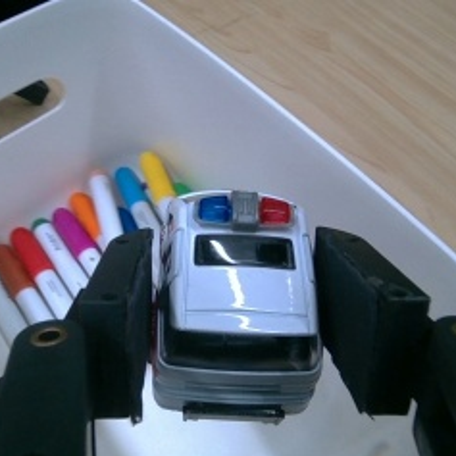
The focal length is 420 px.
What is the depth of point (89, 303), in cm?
7.2
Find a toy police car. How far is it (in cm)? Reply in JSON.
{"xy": [235, 353], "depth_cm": 8.6}
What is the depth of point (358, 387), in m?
0.079
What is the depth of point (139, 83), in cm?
25.4
